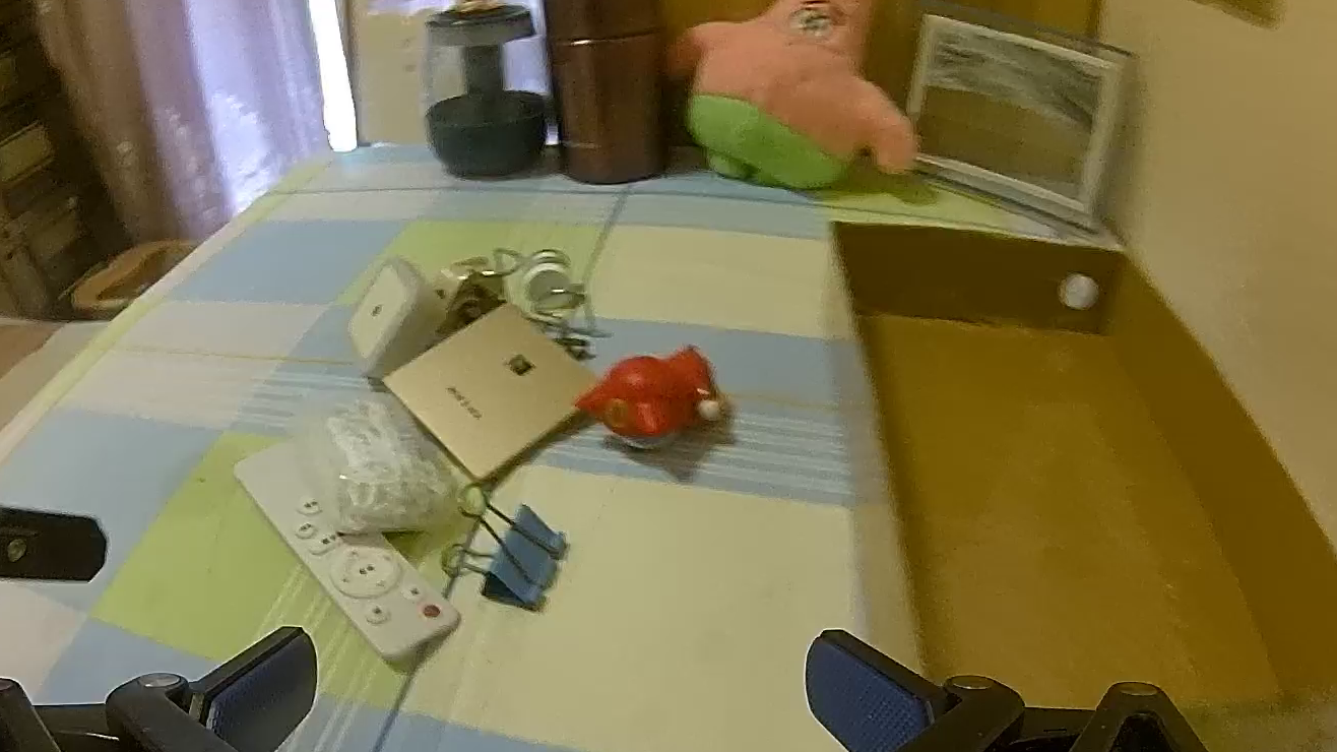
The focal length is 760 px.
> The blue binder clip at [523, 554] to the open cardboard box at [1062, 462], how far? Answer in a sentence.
The Euclidean distance from the blue binder clip at [523, 554] to the open cardboard box at [1062, 462] measures 28.1 cm.
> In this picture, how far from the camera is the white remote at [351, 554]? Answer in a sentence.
From where the picture was taken, the white remote at [351, 554] is about 32.4 cm away.
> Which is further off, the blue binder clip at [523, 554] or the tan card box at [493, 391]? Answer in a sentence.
Of the pair the blue binder clip at [523, 554] and the tan card box at [493, 391], the one farther out is the tan card box.
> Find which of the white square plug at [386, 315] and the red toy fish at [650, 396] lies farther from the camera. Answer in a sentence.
Comparing how far the white square plug at [386, 315] and the red toy fish at [650, 396] are from the camera, the farther is the white square plug.
